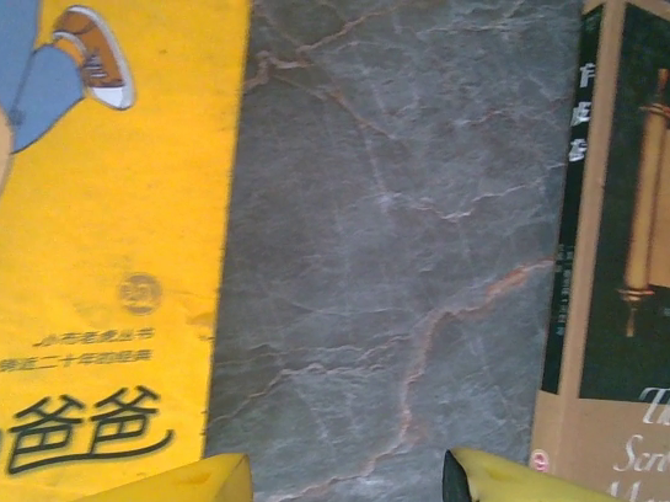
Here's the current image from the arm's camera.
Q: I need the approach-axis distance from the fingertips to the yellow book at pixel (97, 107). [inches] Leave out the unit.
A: 1.9
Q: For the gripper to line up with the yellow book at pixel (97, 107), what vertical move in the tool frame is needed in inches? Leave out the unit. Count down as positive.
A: -2.5
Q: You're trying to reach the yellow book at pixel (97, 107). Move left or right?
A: left
